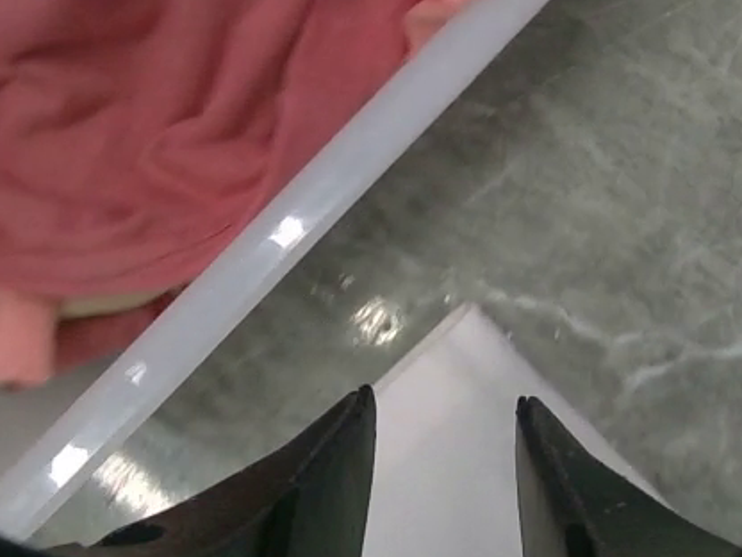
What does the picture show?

A robot gripper's two dark fingers are over a white, square-cornered object on a grey-green marbled surface, beside a pale-rimmed container holding reddish-pink fabric.

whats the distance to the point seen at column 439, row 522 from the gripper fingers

127 millimetres.

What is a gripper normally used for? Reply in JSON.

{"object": "gripper", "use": "grasping and holding objects"}

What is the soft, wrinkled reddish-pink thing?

Fabric, possibly clothing

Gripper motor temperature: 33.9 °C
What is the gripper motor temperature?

33.9 °C

